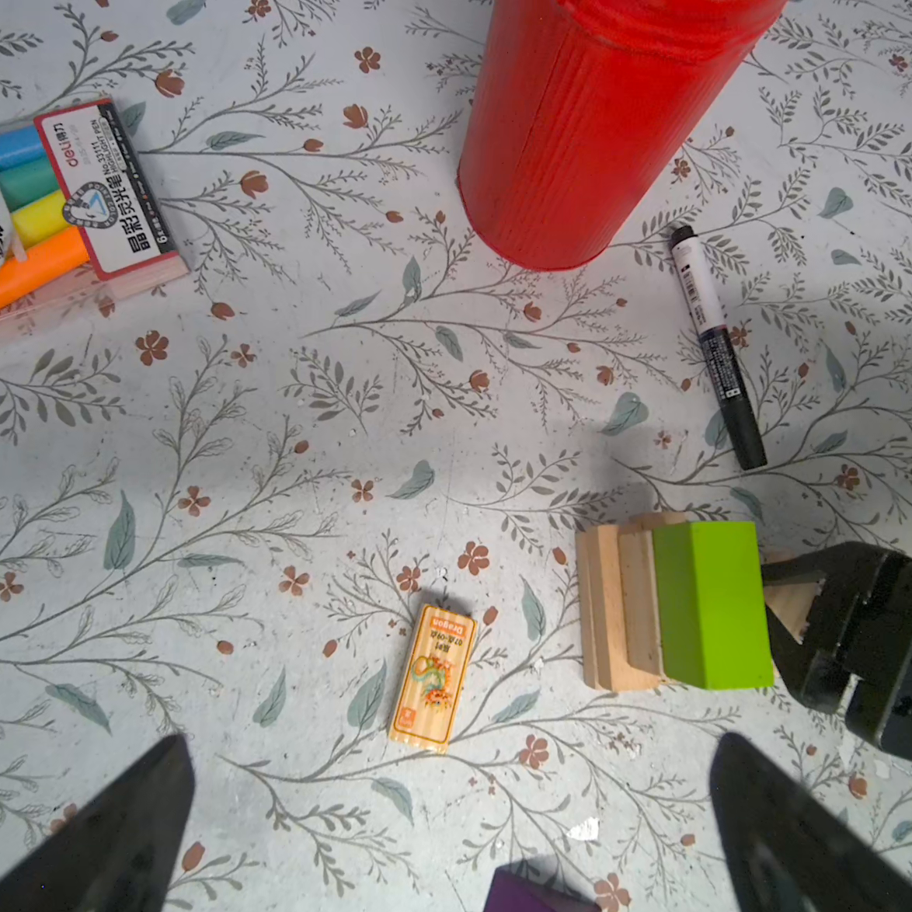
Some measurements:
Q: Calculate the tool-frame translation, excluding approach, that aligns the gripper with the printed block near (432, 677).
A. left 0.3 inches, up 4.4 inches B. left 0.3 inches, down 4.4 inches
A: B.
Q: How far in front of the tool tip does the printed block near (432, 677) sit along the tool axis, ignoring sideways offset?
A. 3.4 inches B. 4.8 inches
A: B.
